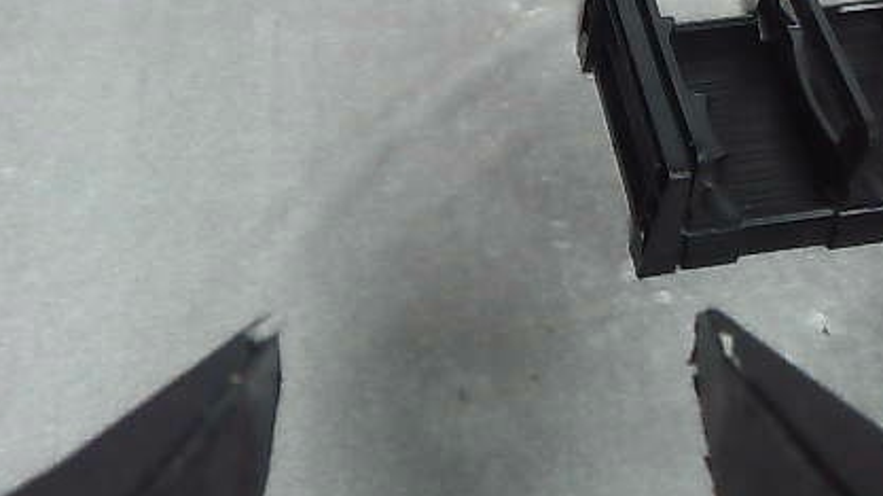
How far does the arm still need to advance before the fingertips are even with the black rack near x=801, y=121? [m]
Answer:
0.295
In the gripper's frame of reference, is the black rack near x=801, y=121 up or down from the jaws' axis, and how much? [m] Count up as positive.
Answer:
-0.082
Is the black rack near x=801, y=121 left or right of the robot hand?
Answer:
right
